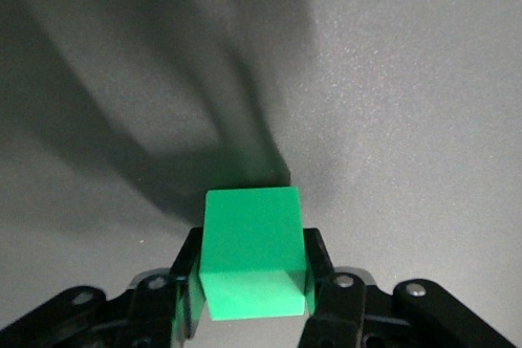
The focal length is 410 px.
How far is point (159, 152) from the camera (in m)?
0.135
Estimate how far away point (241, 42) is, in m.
0.113
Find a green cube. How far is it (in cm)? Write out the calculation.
Pixel: (255, 252)
Endpoints: (249, 189), (254, 318)
Apparent size = sqrt((254 - 249)^2 + (318 - 189)^2) = 129 px
Actual size ≈ 4.6 cm
Depth = focal length * actual size / apparent size = 410 * 4.6 / 129 = 14.6 cm
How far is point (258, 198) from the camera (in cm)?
14.9
